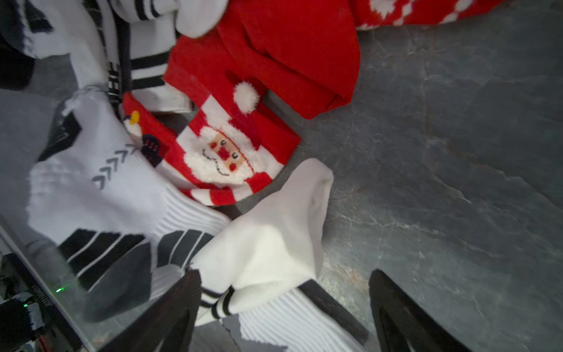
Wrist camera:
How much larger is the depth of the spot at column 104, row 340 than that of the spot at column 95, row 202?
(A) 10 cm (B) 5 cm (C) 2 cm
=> (A)
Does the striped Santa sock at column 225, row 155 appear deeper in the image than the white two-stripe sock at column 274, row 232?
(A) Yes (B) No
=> (A)
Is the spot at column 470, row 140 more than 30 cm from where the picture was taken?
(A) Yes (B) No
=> (B)
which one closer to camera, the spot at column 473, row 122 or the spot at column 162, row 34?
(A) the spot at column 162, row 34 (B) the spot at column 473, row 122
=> (B)
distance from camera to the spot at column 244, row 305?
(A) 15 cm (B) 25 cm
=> (A)
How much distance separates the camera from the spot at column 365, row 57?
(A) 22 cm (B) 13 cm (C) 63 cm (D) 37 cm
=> (B)
